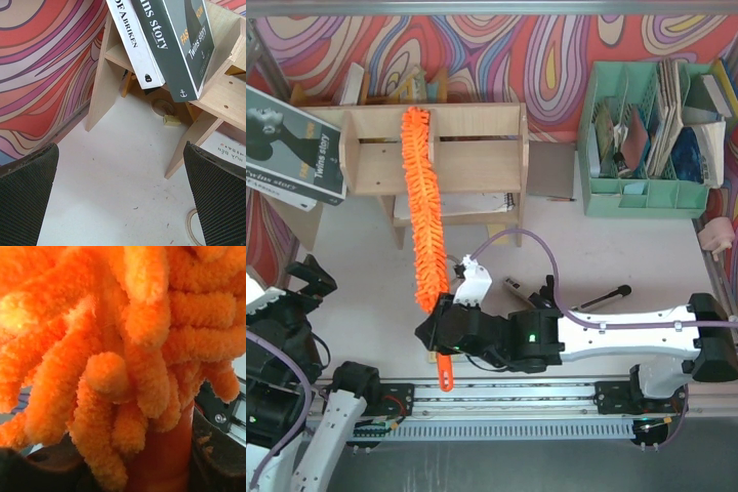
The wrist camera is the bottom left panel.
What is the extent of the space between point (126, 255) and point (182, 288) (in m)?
0.02

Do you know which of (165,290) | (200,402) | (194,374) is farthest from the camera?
(200,402)

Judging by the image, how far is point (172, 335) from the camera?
0.07 metres

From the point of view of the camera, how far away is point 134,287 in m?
0.06

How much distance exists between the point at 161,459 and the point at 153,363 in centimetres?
3.1

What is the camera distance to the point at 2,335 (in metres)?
0.07

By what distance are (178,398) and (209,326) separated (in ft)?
0.06

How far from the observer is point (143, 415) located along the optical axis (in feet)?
0.24

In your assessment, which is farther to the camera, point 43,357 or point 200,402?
point 200,402

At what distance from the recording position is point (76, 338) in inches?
2.77

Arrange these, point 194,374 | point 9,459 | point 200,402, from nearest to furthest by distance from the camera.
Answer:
point 9,459, point 194,374, point 200,402

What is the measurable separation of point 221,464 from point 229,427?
308mm

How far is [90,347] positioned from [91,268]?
0.02m

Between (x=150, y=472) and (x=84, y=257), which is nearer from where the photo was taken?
(x=84, y=257)

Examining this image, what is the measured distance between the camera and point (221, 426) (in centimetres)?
35.8

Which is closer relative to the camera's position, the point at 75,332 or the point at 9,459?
the point at 9,459

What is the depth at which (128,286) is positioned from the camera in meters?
0.06

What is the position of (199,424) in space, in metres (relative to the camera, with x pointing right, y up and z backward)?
(0.025, -0.018, -0.103)

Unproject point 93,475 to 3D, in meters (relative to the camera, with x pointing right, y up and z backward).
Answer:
(-0.006, -0.024, -0.073)

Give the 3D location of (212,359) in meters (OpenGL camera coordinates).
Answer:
(0.023, 0.002, -0.080)

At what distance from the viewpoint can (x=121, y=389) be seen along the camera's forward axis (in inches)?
2.67

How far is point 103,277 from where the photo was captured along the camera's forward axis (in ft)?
0.22

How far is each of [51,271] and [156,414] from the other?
0.120 ft
